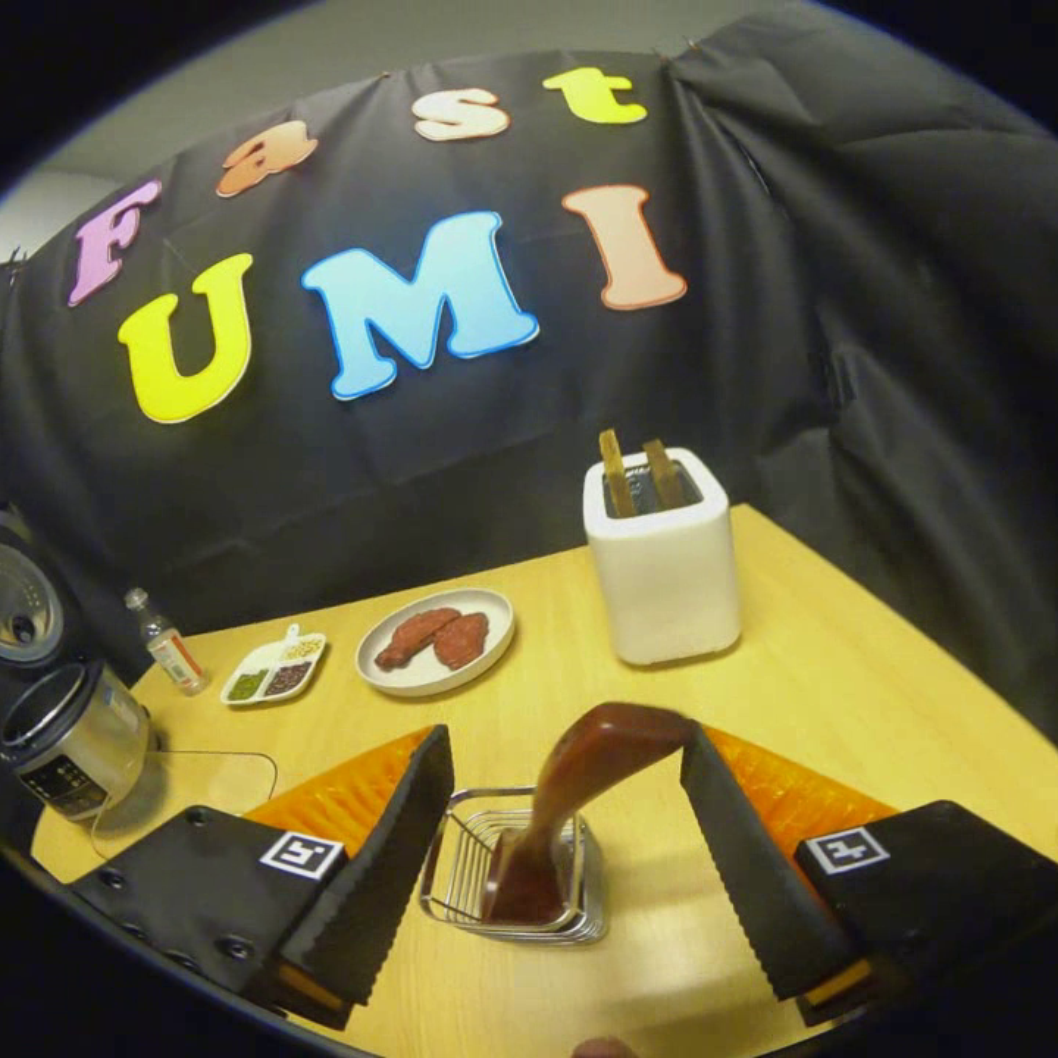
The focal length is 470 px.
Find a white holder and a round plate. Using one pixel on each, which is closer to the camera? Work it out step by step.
White holder: at (661, 553), depth ~ 35.4 cm
Round plate: at (415, 681), depth ~ 48.5 cm
Compare the depths: 35.4 < 48.5
Answer: white holder
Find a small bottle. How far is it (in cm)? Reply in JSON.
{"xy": [185, 673], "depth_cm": 52.3}
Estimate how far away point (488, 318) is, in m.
0.70
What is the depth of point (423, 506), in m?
0.79
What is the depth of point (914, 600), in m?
0.64
